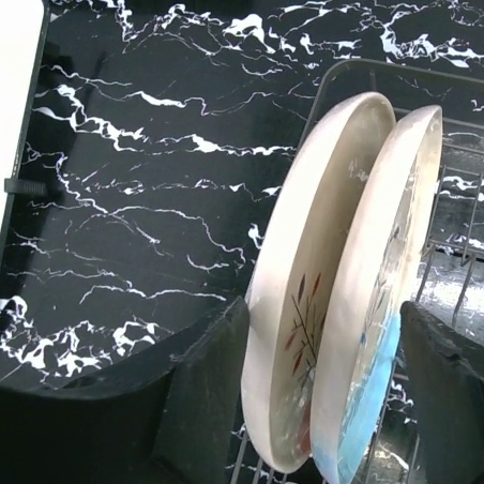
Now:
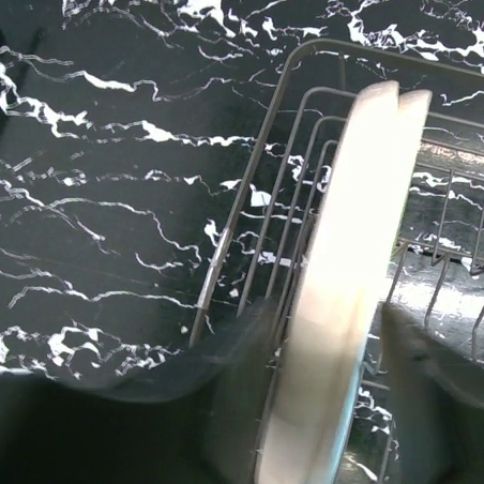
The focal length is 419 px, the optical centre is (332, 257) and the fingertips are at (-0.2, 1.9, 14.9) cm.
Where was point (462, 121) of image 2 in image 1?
out of view
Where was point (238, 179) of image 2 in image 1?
[278, 186]
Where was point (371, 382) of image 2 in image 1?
[402, 376]
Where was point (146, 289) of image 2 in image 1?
[196, 288]
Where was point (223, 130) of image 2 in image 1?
[264, 140]
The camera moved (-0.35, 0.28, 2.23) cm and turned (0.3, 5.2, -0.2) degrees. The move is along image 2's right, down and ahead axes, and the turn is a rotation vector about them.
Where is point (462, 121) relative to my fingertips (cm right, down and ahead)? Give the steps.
Same point in image 1: out of view, so can't triangulate
Depth by eye ≈ 27.0 cm
Right of the camera = (x − centre x) × depth / focal length = (462 − 332) × 27.0 / 419 = 8.4 cm
Down from the camera = (y − centre y) × depth / focal length = (121 − 257) × 27.0 / 419 = -8.8 cm
Offset = (right, down, depth) − fingertips = (8.4, -8.8, 27.0) − (-0.2, 1.9, 14.9) = (8.6, -10.7, 12.1) cm
Would closing now pinch that exact spot? no
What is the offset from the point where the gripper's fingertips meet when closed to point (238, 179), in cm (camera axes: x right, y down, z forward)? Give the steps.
Same point in image 1: (278, 186)
Lens distortion: small
With the camera's turn undone = (278, 186) rotated by (-0.3, -5.2, 0.2) degrees = (239, 187)
Parallax in y = 187 − 179 = 8 px, too small to triangulate
Depth by eye ≈ 34.8 cm
Right of the camera = (x − centre x) × depth / focal length = (238 − 332) × 34.8 / 419 = -7.8 cm
Down from the camera = (y − centre y) × depth / focal length = (179 − 257) × 34.8 / 419 = -6.5 cm
Offset = (right, down, depth) − fingertips = (-7.8, -6.5, 34.8) − (-0.2, 1.9, 14.9) = (-7.6, -8.4, 19.9) cm
Would closing now pinch that exact spot? no
